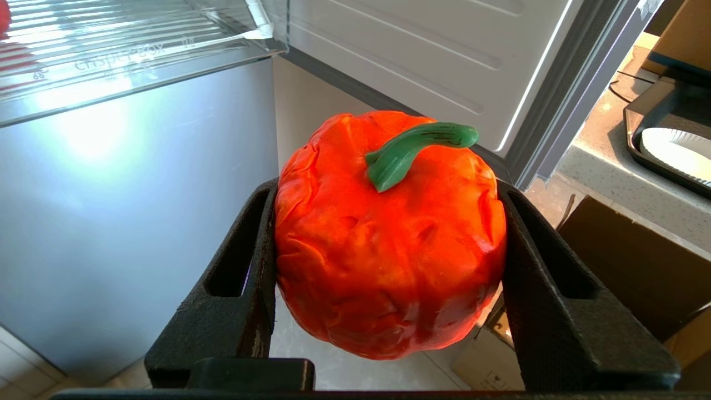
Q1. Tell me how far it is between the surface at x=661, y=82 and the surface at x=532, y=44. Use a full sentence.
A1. The estimated distance from the surface at x=532, y=44 to the surface at x=661, y=82 is 0.331 m.

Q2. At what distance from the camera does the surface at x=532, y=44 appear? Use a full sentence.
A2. From where the picture was taken, the surface at x=532, y=44 is about 0.330 m away.

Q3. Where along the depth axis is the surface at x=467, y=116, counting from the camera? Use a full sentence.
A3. Seen from the camera, the surface at x=467, y=116 lies at a depth of 0.408 m.

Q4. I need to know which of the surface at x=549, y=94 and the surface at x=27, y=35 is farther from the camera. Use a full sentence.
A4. When the surface at x=549, y=94 and the surface at x=27, y=35 are compared by camera distance, the farther is the surface at x=27, y=35.

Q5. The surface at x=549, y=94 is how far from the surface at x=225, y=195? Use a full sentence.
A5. Between the surface at x=225, y=195 and the surface at x=549, y=94, the distance is 0.713 m.

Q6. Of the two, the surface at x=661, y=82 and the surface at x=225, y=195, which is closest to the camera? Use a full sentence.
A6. Of the two, the surface at x=661, y=82 and the surface at x=225, y=195, the one nearest the camera is the surface at x=661, y=82.

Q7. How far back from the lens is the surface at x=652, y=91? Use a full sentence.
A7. From the viewpoint of this photo, the surface at x=652, y=91 is 0.486 m away.

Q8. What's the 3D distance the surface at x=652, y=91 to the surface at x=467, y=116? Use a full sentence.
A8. The surface at x=467, y=116 lies at a distance from the surface at x=652, y=91 of about 0.299 m.

